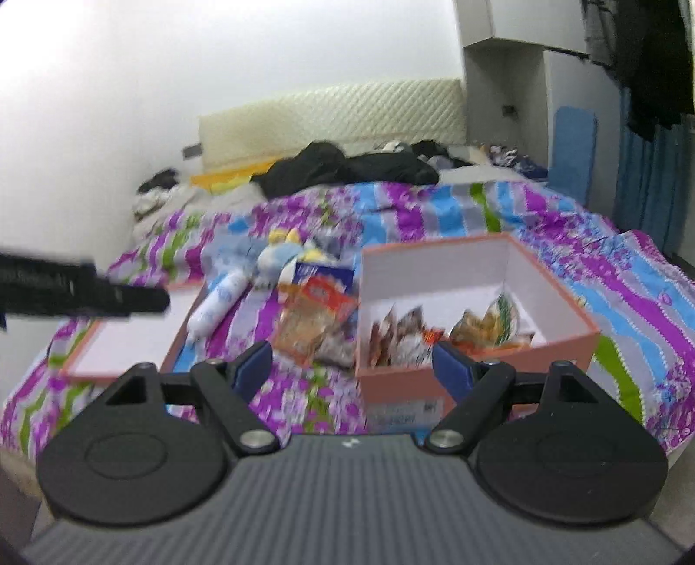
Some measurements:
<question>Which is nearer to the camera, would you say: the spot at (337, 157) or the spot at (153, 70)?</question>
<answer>the spot at (337, 157)</answer>
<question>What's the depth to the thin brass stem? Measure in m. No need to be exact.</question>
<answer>I don't see a thin brass stem.</answer>
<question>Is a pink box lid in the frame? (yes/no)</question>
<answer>yes</answer>
